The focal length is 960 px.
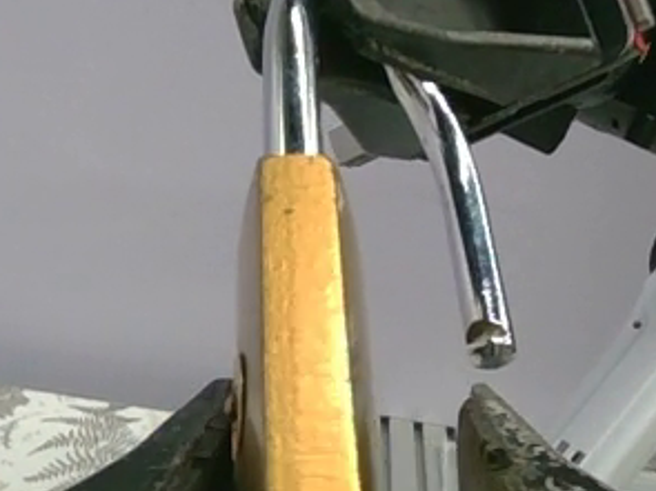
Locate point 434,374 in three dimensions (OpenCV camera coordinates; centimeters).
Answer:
(9.4, 11.3, 83.1)

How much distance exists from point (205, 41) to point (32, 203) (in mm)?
196

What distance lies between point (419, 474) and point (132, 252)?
0.299 m

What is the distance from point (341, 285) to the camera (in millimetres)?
102

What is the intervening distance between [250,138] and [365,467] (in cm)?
66.3

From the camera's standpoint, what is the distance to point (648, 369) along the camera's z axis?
514mm

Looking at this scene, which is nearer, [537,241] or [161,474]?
[161,474]

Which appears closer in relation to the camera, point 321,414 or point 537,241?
point 321,414

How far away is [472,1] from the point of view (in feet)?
0.616

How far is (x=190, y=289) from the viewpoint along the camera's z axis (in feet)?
2.626

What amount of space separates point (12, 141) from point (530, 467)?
2.322 feet

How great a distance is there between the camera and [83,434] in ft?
2.511

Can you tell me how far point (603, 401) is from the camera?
516 mm

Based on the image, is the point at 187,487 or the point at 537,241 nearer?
the point at 187,487

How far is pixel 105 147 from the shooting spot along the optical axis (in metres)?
0.752

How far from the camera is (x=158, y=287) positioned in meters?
0.801

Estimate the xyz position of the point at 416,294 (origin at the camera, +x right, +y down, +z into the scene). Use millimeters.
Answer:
(75, 41, 798)

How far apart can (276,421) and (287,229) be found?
23 millimetres

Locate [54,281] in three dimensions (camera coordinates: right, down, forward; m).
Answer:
(-0.226, 0.030, 0.802)

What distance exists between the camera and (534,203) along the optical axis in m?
0.756

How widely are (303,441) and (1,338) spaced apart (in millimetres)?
788
